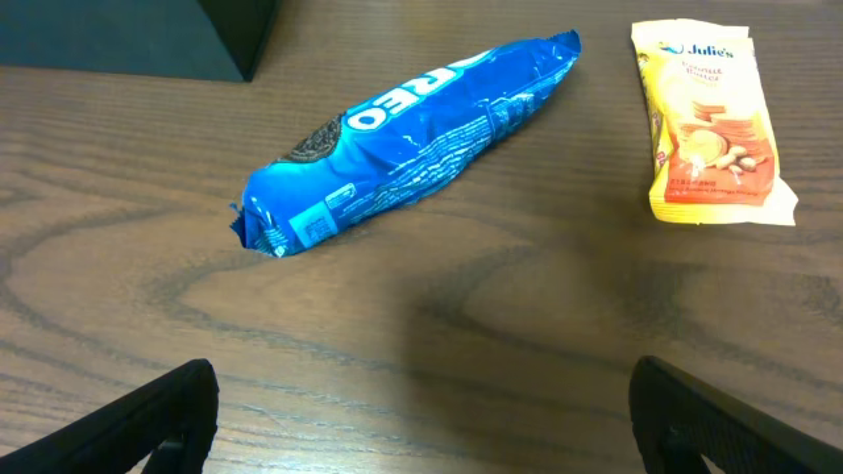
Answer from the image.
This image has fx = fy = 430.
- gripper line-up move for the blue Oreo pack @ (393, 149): left by 12 mm, up by 26 mm
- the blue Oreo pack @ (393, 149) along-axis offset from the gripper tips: 120 mm
